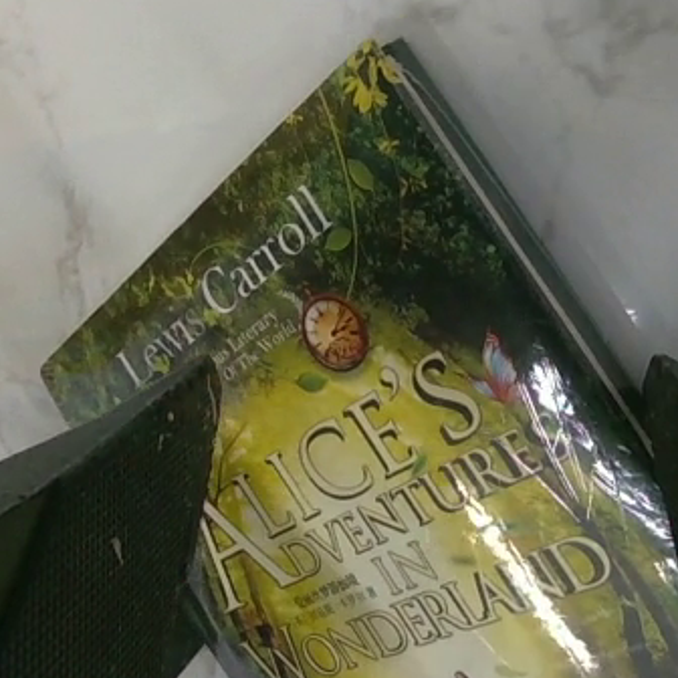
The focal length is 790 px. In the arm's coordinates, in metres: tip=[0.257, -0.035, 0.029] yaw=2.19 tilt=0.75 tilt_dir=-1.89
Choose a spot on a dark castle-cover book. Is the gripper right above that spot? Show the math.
Dark castle-cover book: at (440, 563)
Spot straight below the gripper: (449, 357)
Error right in the image ≈ -0.002 m
Error up in the image ≈ -0.048 m
Image right, in the arm's axes = (cos(yaw), sin(yaw)) = (cos(2.19), sin(2.19)) = (-0.580, 0.814)
Image up, in the arm's axes = (-sin(yaw), cos(yaw)) = (-0.814, -0.580)
Move = error right * image right + error up * image up = -0.002 * (-0.580, 0.814) + (-0.048) * (-0.814, -0.580) = (0.040, 0.026) m
New position = tip + move = (0.257, -0.035) + (0.040, 0.026) = (0.297, -0.009) m
Distance to move = sqrt(0.040^2 + 0.026^2) = 0.048 m
Lined up (within 0.02 m)? 0.048 >= 0.02, so no
